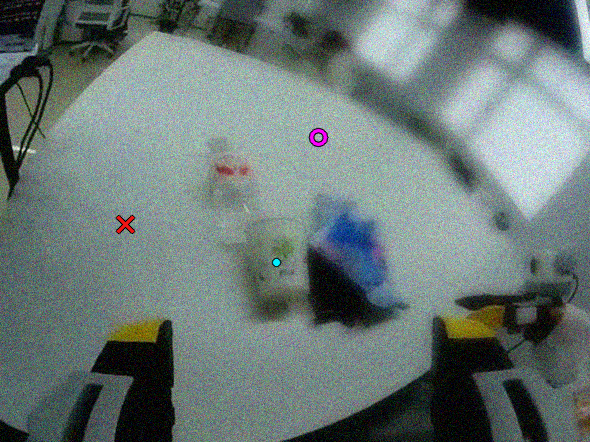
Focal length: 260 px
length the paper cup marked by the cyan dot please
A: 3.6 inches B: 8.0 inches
A
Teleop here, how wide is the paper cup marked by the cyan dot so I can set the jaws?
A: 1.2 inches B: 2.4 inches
B
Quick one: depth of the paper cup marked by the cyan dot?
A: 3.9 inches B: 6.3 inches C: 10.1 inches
C
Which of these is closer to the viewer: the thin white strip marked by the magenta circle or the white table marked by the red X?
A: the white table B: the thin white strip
A
